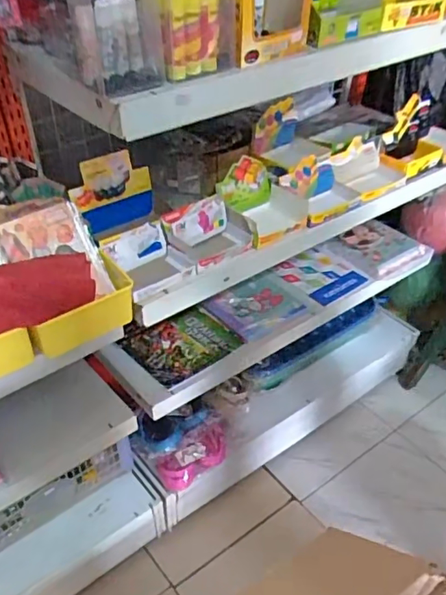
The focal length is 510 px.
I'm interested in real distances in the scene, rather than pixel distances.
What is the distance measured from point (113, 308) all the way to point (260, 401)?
643mm

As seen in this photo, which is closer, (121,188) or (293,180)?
(121,188)

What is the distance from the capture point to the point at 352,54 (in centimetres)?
84.7

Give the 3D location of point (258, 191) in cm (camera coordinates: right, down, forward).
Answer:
(6.5, -19.4, 102.7)

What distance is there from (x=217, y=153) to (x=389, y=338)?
76.3 centimetres

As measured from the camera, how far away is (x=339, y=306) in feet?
4.04

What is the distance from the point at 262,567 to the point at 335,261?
0.79 meters

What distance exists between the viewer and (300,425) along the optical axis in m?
1.34

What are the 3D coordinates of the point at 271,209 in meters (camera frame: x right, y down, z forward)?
(0.092, -0.161, 1.037)

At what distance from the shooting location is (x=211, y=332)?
1.13 meters

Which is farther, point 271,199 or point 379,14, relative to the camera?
point 271,199

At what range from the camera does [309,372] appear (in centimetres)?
137.3

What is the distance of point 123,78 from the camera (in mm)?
648

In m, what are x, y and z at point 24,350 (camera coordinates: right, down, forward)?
(-0.269, 0.073, 0.683)

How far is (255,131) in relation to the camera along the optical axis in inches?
43.03

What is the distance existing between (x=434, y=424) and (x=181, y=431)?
2.865 feet

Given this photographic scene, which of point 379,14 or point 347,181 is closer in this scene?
point 379,14

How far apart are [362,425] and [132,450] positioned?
0.75 m

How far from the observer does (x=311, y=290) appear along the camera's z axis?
1261mm

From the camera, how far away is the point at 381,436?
4.924ft

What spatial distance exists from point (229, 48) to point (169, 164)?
1.228 ft

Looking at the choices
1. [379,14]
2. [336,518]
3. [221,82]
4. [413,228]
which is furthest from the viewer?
[413,228]

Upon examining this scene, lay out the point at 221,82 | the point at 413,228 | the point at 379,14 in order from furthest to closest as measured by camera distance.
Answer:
the point at 413,228
the point at 379,14
the point at 221,82
